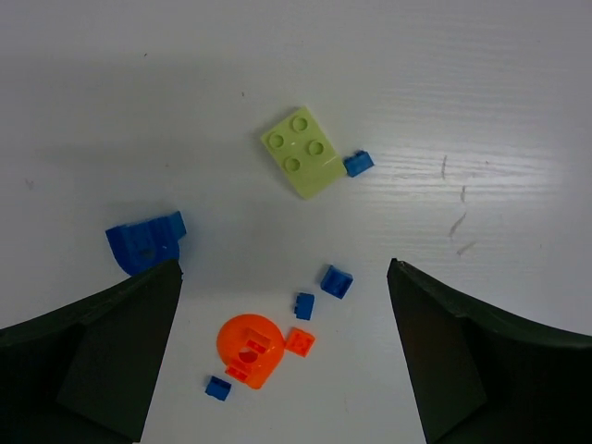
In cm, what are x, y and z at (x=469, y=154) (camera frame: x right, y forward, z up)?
(10.6, 22.4, 4.3)

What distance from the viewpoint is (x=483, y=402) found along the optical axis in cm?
7.3

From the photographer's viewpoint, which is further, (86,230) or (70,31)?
(86,230)

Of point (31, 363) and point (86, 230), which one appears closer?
point (31, 363)

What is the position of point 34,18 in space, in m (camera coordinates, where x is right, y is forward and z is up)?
(-0.155, 0.211, 0.119)

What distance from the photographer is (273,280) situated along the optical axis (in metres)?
0.243

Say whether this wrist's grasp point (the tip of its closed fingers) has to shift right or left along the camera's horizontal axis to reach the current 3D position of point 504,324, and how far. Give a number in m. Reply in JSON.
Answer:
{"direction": "right", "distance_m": 0.051}

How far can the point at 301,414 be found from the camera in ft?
0.866

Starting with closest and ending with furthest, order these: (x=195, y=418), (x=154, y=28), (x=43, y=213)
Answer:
1. (x=154, y=28)
2. (x=43, y=213)
3. (x=195, y=418)

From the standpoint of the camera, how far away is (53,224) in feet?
0.775

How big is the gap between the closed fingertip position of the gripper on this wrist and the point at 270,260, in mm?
92

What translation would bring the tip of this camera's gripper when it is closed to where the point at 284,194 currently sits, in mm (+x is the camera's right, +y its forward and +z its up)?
(-3, 82, 36)

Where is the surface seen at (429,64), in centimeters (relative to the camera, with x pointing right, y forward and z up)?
(7.7, 21.4, 9.4)

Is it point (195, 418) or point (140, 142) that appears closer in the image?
point (140, 142)

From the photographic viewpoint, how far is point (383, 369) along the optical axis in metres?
0.256

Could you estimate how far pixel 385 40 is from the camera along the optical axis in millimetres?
211

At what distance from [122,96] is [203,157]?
0.199 ft

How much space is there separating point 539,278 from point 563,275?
16mm

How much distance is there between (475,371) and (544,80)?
0.211 m

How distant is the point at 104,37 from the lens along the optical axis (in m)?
0.212

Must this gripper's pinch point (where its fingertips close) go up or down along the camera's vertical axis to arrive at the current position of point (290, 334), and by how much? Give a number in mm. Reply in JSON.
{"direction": "down", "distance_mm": 58}

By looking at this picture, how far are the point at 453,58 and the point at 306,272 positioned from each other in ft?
0.522

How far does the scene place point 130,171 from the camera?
0.750 ft

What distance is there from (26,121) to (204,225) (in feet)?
0.415

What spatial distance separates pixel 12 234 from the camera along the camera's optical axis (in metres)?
0.238

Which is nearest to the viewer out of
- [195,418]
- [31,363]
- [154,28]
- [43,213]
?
[31,363]

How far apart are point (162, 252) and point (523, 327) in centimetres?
19.9
